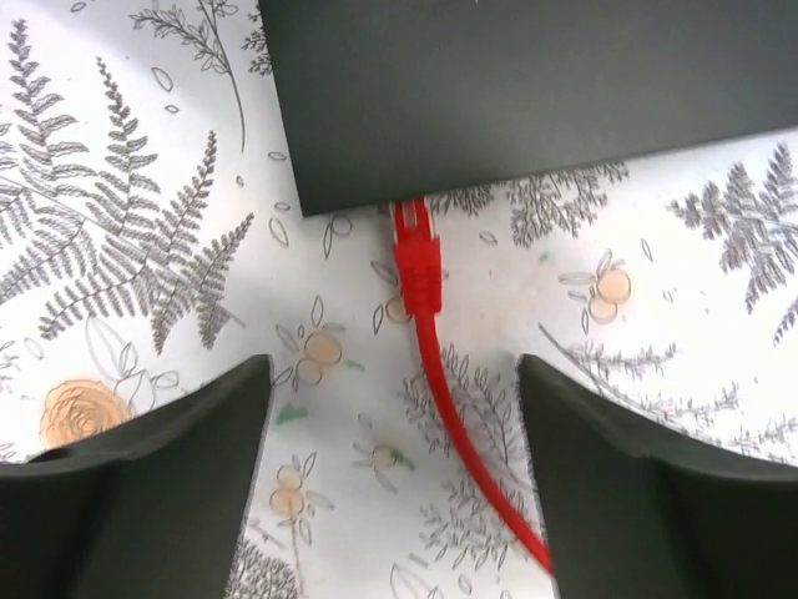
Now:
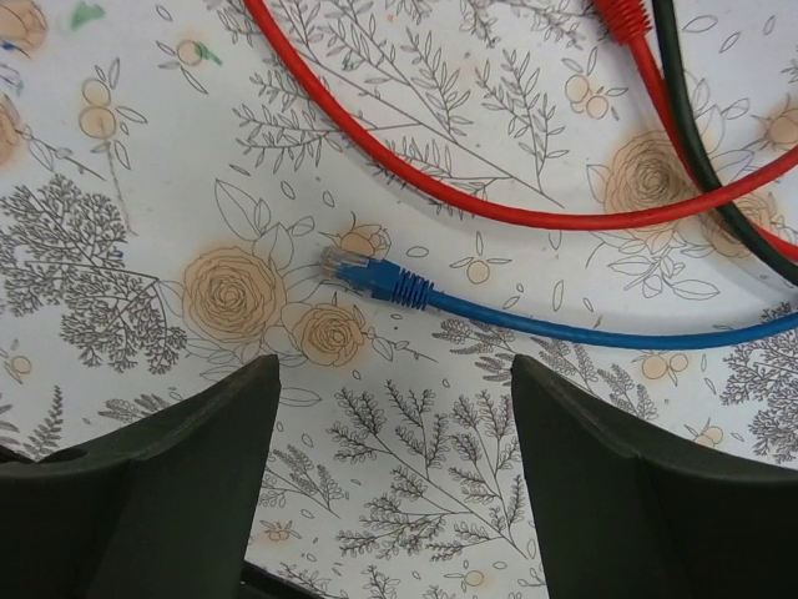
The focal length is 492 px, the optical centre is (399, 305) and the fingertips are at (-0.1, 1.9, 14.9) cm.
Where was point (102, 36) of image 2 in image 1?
[303, 434]
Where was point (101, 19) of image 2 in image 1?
[304, 418]
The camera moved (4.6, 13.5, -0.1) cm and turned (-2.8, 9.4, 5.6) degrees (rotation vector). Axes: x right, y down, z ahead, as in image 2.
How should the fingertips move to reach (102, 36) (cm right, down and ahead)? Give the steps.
In image 1: (303, 434)
Lens distortion: small
With the camera's turn undone = (303, 434) rotated by (2.8, -9.4, -5.6) degrees = (230, 427)
Shift in y = 427 - 36 = 391 px
Pixels from centre = 427 - 305 = 122 px
Depth = (focal length * move down - pixels from centre * move ahead) / shift = (492 * 13.5 - 122 * (-0.1)) / 391 = (6642 - (-12.2)) / 391 = 6654.2 / 391 = 17.0 cm
Right of the camera: about -10.4 cm
Down from the camera: about -9.4 cm
Offset = (right, down, depth) - fingertips = (-10.4, -9.4, 17.0) - (-0.1, 1.9, 14.9) = (-10.3, -11.3, 2.1) cm
Would the fingertips close on that exact spot? no
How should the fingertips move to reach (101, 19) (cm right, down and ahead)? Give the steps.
In image 1: (304, 418)
Lens distortion: small
With the camera's turn undone = (304, 418) rotated by (2.8, -9.4, -5.6) degrees = (229, 410)
Shift in y = 410 - 19 = 391 px
Pixels from centre = 410 - 305 = 105 px
Depth = (focal length * move down - pixels from centre * move ahead) / shift = (492 * 13.5 - 105 * (-0.1)) / 391 = (6642 - (-10.5)) / 391 = 6652.5 / 391 = 17.0 cm
Right of the camera: about -10.5 cm
Down from the camera: about -10.0 cm
Offset = (right, down, depth) - fingertips = (-10.5, -10.0, 17.0) - (-0.1, 1.9, 14.9) = (-10.4, -11.9, 2.1) cm
Would the fingertips close on that exact spot? no
